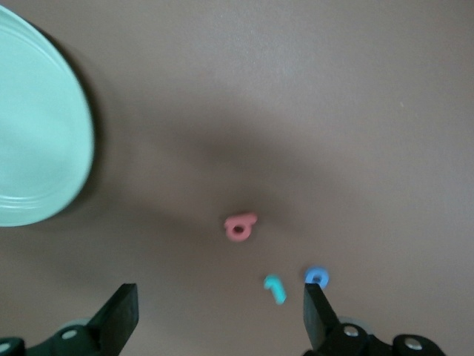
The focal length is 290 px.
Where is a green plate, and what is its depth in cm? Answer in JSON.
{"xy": [47, 130], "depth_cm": 26.8}
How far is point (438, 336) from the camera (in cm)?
33.8
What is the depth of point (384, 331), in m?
0.338
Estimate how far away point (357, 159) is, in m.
0.276
